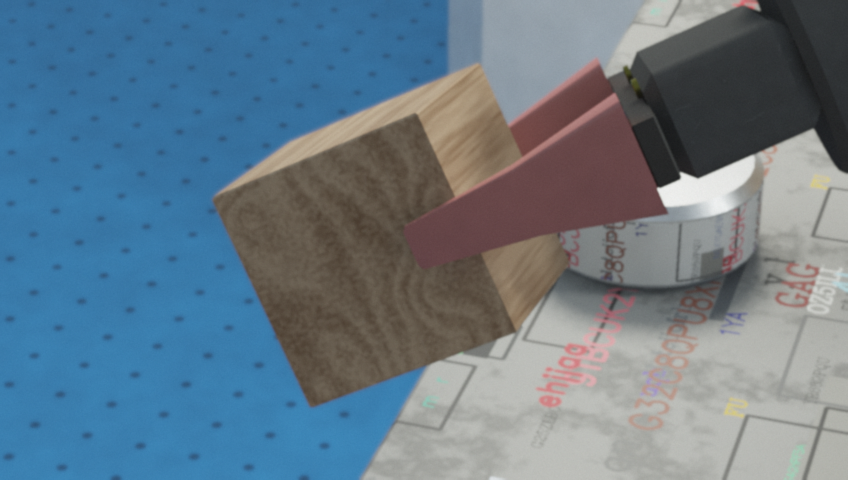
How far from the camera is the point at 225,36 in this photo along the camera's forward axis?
316.2 cm

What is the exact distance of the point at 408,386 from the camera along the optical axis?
2.422 m

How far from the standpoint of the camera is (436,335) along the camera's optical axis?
1.805ft

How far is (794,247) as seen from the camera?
2.833 feet

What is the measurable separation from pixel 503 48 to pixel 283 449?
47.1 cm

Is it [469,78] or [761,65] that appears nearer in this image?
[761,65]

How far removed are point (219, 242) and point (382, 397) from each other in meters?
0.372

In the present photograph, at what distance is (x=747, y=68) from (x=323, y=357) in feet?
0.401

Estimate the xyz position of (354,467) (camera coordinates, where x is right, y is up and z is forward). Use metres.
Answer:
(-0.069, -0.225, 2.297)

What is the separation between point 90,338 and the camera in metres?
2.500

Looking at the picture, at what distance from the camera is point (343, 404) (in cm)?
239.3

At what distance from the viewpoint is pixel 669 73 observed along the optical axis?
0.538m

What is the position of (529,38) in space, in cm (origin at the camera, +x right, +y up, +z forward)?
(9.7, 18.6, 214.4)

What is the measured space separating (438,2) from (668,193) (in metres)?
2.456

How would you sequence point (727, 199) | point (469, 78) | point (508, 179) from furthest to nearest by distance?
point (727, 199) > point (469, 78) > point (508, 179)

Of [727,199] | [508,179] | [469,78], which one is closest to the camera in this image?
[508,179]

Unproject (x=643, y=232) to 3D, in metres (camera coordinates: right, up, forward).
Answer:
(0.077, 0.003, 0.819)

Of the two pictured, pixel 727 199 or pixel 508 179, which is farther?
pixel 727 199

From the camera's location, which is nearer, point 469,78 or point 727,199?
point 469,78

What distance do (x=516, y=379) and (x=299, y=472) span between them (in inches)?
59.92

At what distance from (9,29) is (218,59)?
1.008 feet

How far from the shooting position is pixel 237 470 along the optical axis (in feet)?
7.519

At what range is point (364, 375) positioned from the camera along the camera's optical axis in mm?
558
